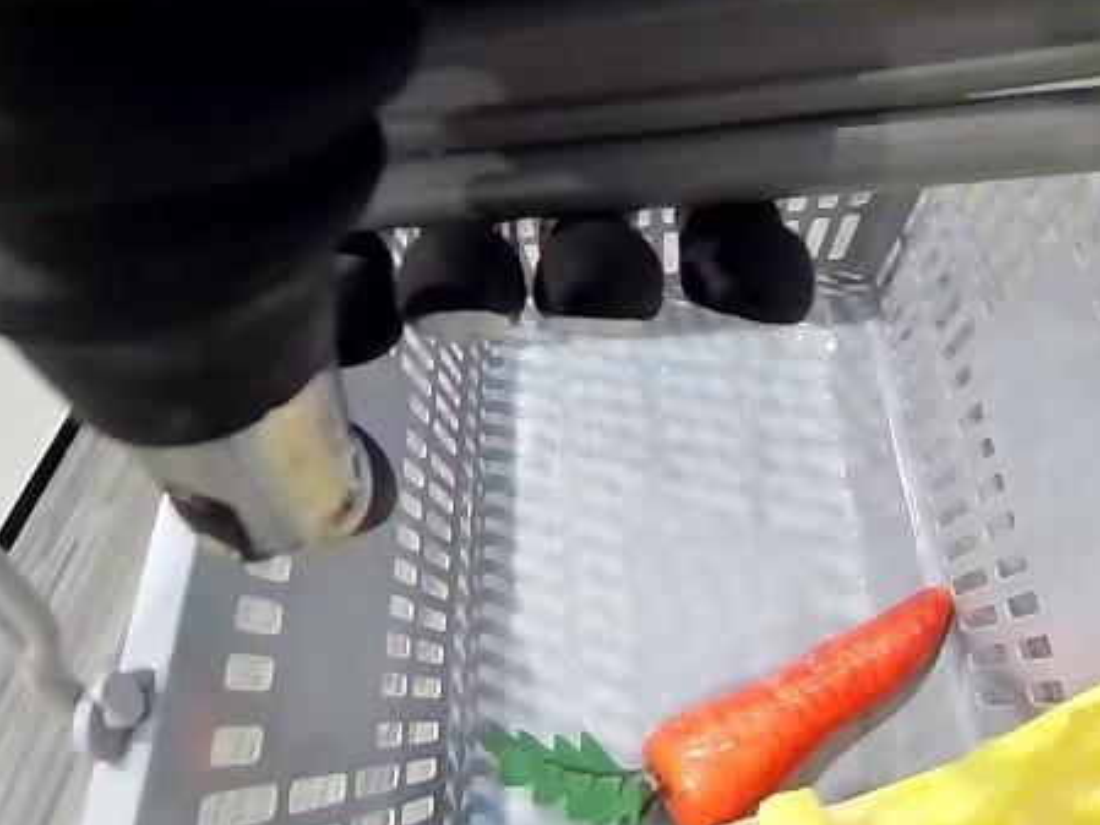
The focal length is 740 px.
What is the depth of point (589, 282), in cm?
10.6
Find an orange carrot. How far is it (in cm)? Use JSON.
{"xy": [738, 742], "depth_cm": 27.8}
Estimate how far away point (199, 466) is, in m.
0.076
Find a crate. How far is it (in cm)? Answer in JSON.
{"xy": [1015, 405], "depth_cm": 26.0}
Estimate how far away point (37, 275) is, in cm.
5.5
